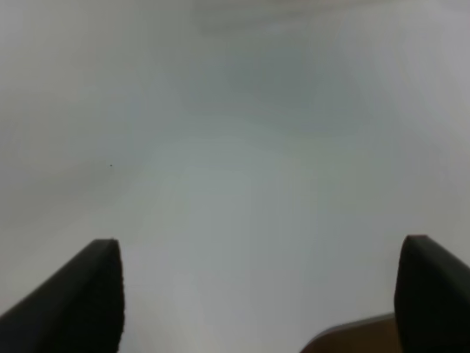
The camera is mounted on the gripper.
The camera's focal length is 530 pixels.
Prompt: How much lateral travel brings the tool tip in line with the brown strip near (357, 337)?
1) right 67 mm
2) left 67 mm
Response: 1)

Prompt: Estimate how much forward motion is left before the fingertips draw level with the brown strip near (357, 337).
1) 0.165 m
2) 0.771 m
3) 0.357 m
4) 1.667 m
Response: 1)

